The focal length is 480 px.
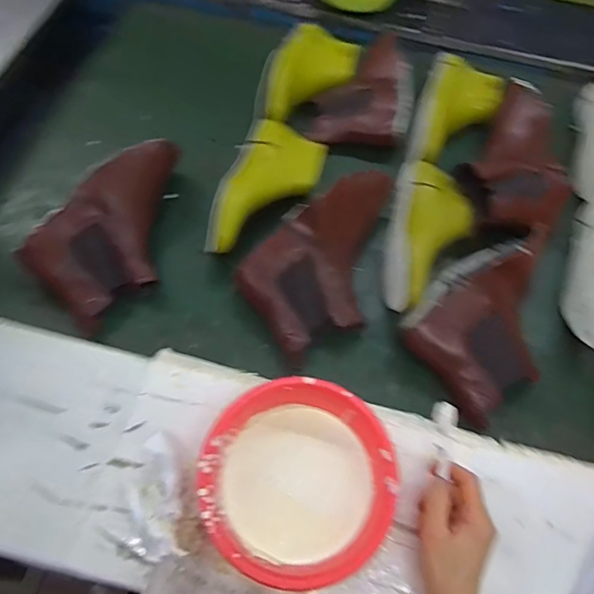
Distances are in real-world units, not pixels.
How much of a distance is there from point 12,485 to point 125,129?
2.727ft

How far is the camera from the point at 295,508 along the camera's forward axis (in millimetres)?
498

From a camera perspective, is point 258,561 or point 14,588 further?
point 14,588

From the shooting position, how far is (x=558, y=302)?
0.694 m

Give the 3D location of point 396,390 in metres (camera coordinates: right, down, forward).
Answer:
(0.125, 0.117, 0.597)

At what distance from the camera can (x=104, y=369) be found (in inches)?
23.05

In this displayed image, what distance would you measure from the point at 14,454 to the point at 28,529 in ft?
0.270

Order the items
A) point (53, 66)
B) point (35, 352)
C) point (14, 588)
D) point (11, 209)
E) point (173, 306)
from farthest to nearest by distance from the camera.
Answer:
point (14, 588), point (53, 66), point (11, 209), point (173, 306), point (35, 352)

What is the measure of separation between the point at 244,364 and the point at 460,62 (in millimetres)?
669

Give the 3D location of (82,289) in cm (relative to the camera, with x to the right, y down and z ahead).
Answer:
(-28.3, -1.0, 64.7)

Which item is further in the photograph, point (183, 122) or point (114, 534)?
point (183, 122)

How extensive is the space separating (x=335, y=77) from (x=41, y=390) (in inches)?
26.33

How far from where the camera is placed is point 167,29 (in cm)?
104.2

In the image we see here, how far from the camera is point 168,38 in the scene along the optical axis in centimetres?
105.6

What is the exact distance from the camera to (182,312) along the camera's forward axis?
2.188 feet

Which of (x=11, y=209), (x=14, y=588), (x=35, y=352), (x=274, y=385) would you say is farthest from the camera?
(x=14, y=588)

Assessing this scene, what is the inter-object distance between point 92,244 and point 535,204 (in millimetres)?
617

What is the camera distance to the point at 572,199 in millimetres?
765

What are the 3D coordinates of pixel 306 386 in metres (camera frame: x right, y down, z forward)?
(0.010, 0.095, 0.510)

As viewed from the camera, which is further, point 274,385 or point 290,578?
point 274,385

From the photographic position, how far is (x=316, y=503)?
50.0 cm

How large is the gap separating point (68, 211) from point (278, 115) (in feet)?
1.191

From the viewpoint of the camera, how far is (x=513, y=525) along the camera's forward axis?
52.0 cm
